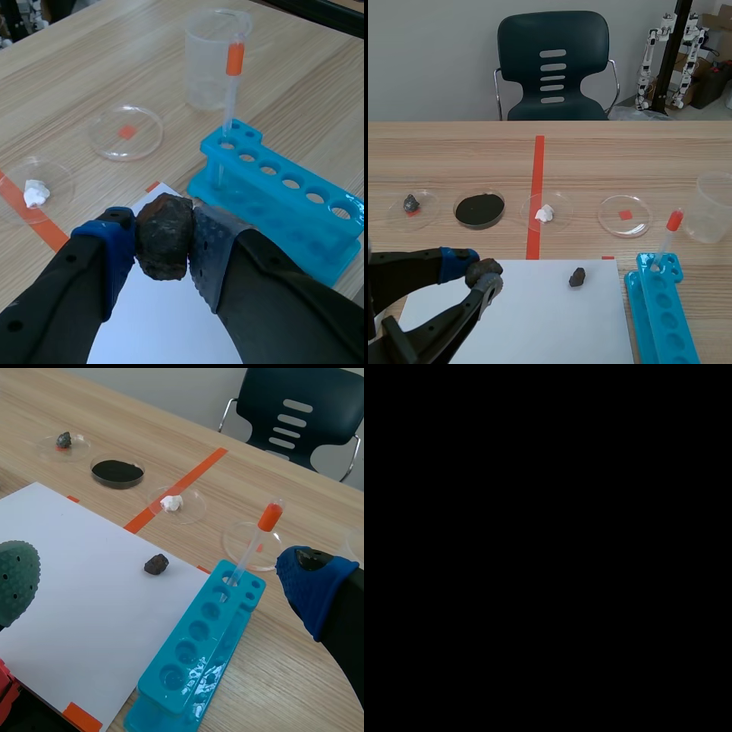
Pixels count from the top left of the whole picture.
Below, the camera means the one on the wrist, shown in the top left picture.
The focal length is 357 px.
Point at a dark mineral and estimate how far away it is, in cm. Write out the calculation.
Position in the image: (164, 238)
Endpoints: (164, 192), (164, 280)
Span in pixels = 280 - 192 = 88 px
Physical span ~ 3.5 cm
Distance = focal length * physical span / span in pixels = 357 * 3.5 / 88 = 14.2 cm
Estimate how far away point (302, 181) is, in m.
0.293
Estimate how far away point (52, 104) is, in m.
0.487
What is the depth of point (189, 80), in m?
0.441
